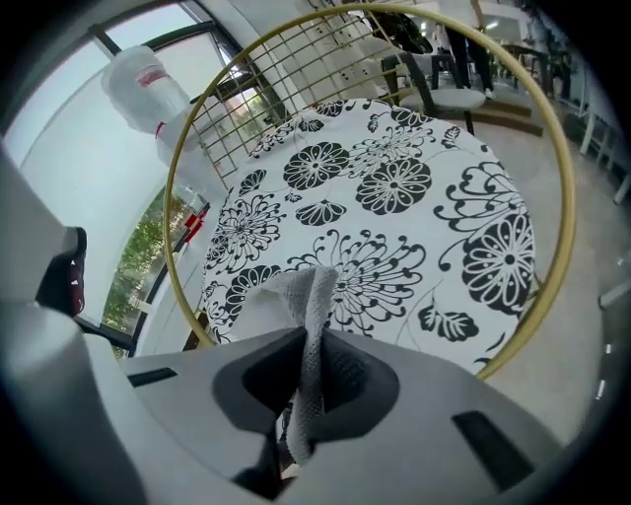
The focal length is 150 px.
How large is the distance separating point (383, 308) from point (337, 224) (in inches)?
4.12

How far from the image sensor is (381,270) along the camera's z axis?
0.12 metres

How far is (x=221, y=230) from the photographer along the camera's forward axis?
0.25 metres

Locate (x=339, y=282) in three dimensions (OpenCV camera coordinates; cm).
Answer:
(2.7, 2.6, 14.4)

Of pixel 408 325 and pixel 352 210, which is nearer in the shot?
pixel 408 325

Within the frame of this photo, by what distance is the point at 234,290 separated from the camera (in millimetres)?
184

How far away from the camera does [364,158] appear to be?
6.93 inches

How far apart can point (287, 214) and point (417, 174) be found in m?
0.17

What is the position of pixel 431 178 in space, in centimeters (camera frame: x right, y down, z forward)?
(12.0, -7.9, 11.7)

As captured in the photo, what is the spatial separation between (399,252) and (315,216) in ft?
0.38

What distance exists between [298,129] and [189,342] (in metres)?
1.33

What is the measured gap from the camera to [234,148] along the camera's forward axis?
0.814 feet

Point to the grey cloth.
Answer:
(308,295)

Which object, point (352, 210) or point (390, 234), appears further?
point (352, 210)

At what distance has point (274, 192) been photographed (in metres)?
0.24

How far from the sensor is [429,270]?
0.10 metres

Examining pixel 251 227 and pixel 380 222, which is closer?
pixel 380 222

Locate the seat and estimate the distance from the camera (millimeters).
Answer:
(393, 186), 143 millimeters

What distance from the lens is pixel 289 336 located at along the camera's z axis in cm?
8.4
